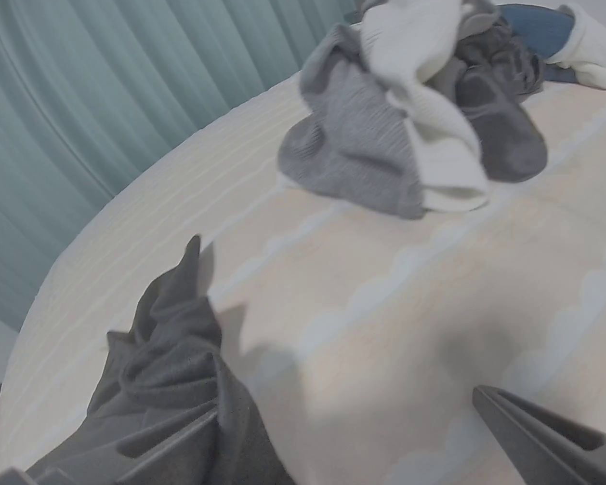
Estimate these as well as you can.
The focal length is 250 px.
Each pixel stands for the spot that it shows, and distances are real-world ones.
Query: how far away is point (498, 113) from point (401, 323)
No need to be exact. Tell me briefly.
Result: Straight line: 0.14 meters.
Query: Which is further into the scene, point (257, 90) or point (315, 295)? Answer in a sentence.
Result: I think point (257, 90).
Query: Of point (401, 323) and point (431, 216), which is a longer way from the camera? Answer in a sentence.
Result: Point (431, 216) is the farther one.
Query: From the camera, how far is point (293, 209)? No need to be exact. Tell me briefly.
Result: Somewhere near 0.20 meters.
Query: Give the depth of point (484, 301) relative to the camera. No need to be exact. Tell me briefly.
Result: Roughly 0.09 meters from the viewpoint.
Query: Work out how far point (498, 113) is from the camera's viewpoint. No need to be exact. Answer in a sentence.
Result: That's 0.12 meters.
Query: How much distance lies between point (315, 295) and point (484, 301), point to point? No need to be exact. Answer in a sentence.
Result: I get 0.09 meters.
